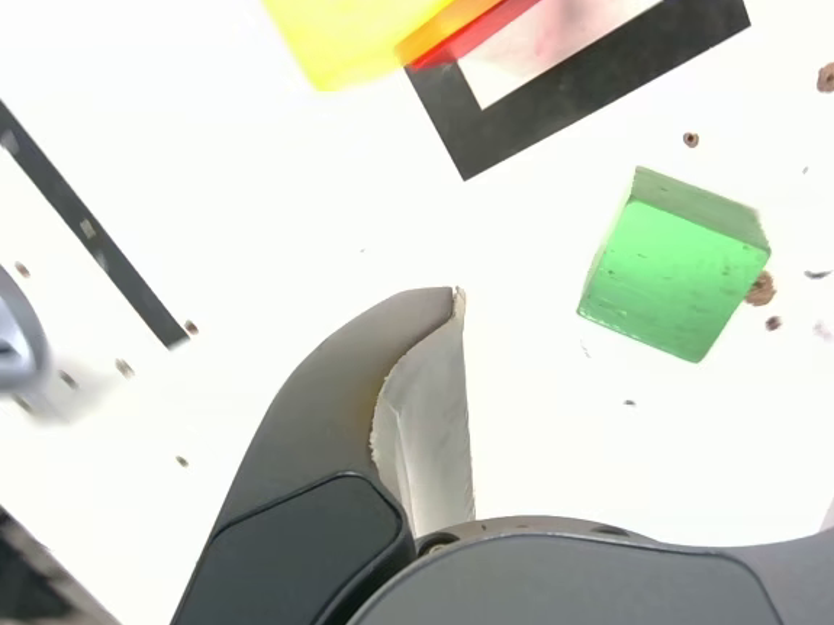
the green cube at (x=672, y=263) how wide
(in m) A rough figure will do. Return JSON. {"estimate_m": 0.04}
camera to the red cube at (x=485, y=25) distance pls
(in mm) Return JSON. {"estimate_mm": 152}
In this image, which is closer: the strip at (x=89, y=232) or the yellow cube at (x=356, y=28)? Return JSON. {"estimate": "yellow cube"}
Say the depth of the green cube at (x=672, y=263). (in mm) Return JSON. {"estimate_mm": 153}
